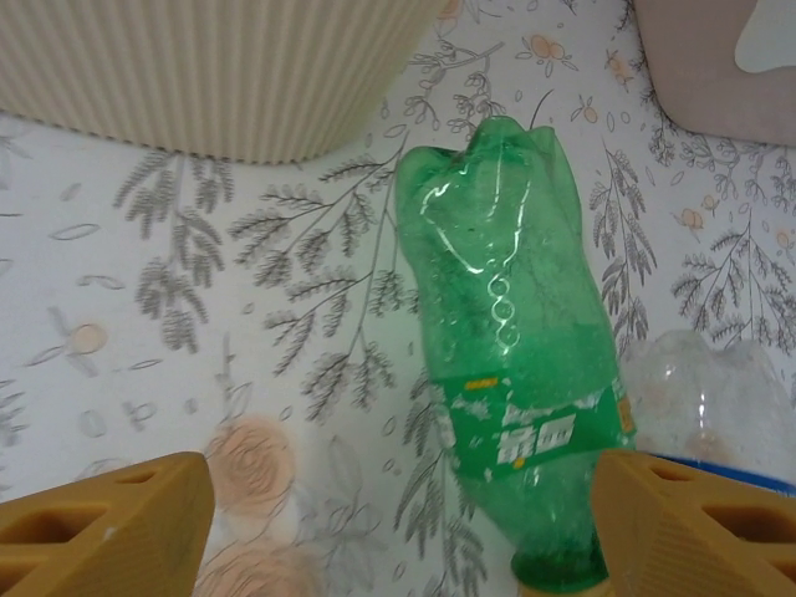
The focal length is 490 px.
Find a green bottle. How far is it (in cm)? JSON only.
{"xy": [518, 341], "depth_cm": 13.5}
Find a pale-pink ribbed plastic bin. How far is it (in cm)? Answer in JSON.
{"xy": [258, 81], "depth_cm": 12.7}
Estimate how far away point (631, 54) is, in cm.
26.6
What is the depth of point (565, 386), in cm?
13.4
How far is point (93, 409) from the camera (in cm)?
14.6
